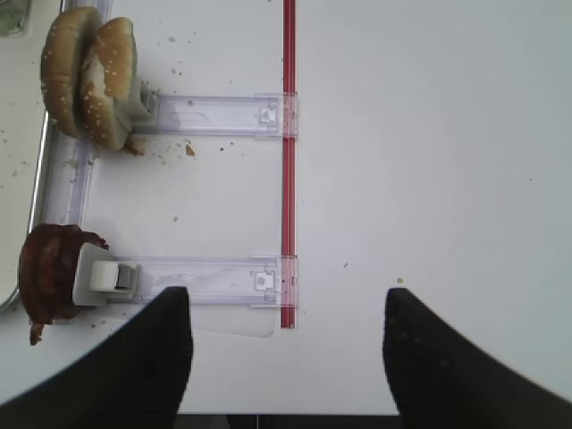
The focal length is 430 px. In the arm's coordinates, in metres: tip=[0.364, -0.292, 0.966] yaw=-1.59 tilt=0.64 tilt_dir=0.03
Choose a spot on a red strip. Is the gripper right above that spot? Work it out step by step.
Red strip: at (289, 194)
Spot straight below the gripper: (296, 320)
Gap right in the picture ≈ -0.006 m
Gap up in the picture ≈ 0.096 m
Picture right, in the arm's axes = (cos(yaw), sin(yaw)) = (cos(-1.59), sin(-1.59)) = (-0.019, -1.000)
Picture up, in the arm's axes = (-sin(yaw), cos(yaw)) = (1.000, -0.019)
Move = gap right × picture right + gap up × picture up = -0.006 × (-0.019, -1.000) + 0.096 × (1.000, -0.019) = (0.096, 0.004) m
New position = tip + move = (0.364, -0.292) + (0.096, 0.004) = (0.460, -0.288) m
Distance to move = √(0.096² + 0.004²) = 0.096 m
Lined up (within 0.02 m)? 0.096 ≥ 0.02, so no
